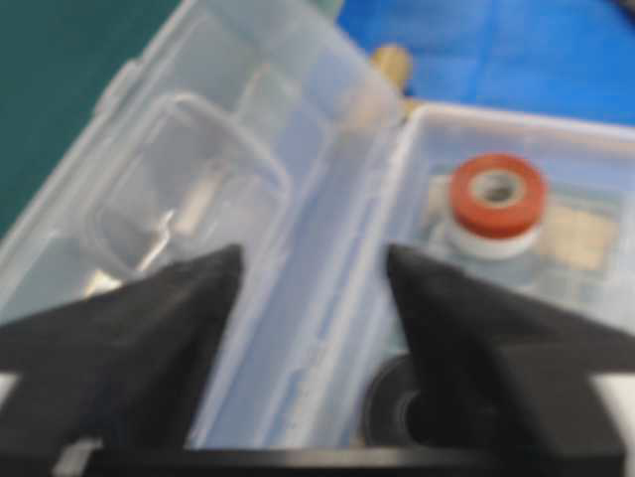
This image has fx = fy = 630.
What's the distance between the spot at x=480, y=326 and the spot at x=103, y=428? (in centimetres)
5.9
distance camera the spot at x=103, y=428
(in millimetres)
89
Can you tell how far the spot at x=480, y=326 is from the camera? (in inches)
3.9
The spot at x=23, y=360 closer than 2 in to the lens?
No.
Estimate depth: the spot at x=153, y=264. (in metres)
0.397
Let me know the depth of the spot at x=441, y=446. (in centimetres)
12.2
